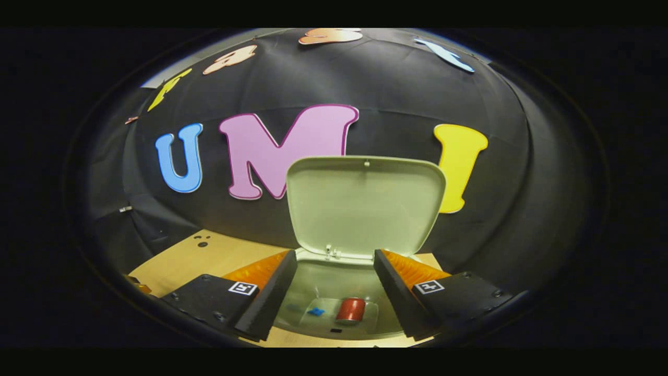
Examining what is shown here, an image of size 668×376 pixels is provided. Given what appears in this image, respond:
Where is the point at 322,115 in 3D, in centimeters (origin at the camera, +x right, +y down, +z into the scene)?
(-2.4, -19.2, 32.3)

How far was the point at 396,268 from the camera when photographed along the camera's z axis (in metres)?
0.104

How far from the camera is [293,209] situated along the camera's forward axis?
0.756 ft

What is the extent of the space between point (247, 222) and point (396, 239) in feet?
1.694

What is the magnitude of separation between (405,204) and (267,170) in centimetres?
33.9

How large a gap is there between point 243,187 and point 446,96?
2.029 feet

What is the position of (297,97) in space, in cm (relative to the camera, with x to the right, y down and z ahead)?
(-8.3, -24.9, 31.3)

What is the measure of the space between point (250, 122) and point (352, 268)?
42.6 centimetres

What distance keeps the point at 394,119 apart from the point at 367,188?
0.232m

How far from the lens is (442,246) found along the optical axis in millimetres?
504

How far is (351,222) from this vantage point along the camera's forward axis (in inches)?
8.90

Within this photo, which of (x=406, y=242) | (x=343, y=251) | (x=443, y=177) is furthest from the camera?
(x=343, y=251)

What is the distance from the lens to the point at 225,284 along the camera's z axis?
63 mm

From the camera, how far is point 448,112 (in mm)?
279

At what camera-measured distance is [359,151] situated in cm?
35.5

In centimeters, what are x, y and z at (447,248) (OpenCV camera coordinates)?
(45.7, 25.6, 50.9)

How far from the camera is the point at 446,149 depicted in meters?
0.322

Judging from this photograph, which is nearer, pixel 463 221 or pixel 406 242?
pixel 406 242

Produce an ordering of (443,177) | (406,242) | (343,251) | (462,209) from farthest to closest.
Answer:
(462,209) → (343,251) → (406,242) → (443,177)

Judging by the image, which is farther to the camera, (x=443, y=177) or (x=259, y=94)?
(x=259, y=94)

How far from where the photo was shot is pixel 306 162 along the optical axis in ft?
0.633

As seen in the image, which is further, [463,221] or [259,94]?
[463,221]

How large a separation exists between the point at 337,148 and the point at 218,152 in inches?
13.53
